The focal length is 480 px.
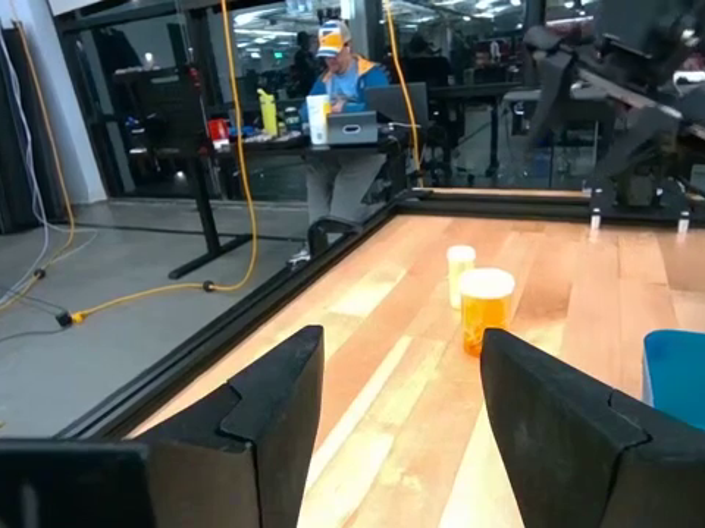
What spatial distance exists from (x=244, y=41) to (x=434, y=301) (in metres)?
3.155

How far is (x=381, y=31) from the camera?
2.947 m

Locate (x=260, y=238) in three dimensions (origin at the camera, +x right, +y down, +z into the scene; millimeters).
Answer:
(-666, -186, 3483)

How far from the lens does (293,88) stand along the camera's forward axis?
2.795 m

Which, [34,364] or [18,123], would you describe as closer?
[34,364]

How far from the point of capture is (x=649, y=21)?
13.12 inches

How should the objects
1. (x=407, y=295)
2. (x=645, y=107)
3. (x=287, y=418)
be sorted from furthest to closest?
(x=407, y=295)
(x=645, y=107)
(x=287, y=418)

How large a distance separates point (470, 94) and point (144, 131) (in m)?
1.960

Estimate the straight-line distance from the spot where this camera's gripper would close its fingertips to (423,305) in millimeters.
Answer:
396

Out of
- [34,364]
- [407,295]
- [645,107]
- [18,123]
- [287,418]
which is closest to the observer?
[287,418]

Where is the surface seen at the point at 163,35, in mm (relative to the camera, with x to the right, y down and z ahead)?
(-1435, -1737, 3640)

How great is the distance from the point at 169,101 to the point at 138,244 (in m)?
1.559

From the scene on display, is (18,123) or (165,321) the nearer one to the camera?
(165,321)

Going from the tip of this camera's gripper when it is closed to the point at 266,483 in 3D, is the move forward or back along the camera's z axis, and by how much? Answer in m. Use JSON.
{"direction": "back", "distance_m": 0.043}

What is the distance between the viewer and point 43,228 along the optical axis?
14.202 ft

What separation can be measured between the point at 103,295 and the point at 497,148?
2643mm

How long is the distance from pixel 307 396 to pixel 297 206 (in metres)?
4.087

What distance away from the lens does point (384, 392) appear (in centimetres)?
37.1

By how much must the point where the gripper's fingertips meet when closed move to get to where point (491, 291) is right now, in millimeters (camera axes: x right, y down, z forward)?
(99, 2, 269)

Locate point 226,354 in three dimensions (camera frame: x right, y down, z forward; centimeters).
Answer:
(-11.6, 8.4, 44.2)

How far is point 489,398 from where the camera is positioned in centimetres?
10.0

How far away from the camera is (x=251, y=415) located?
66mm

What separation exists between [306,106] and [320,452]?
2207 mm

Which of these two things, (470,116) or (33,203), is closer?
(470,116)

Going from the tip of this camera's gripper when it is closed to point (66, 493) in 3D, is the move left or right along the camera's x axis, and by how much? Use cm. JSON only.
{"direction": "left", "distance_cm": 3.4}

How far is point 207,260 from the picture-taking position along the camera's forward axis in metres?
3.166

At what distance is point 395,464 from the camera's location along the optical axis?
0.988 ft
